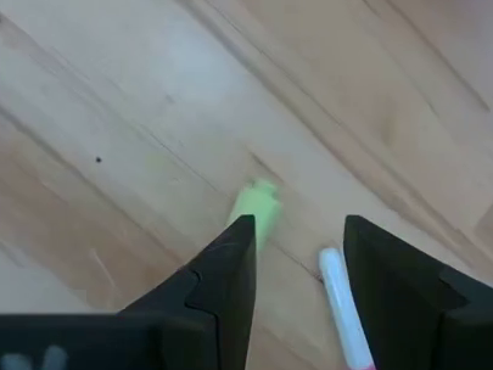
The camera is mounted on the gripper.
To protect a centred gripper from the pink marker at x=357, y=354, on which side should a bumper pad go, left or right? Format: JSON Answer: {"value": "right"}
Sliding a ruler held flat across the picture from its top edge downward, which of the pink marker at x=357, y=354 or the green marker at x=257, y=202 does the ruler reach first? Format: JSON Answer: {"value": "the green marker"}
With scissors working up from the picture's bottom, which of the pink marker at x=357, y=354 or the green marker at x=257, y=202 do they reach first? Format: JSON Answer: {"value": "the pink marker"}
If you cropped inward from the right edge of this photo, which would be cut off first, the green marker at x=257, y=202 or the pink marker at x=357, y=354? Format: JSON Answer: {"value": "the pink marker"}
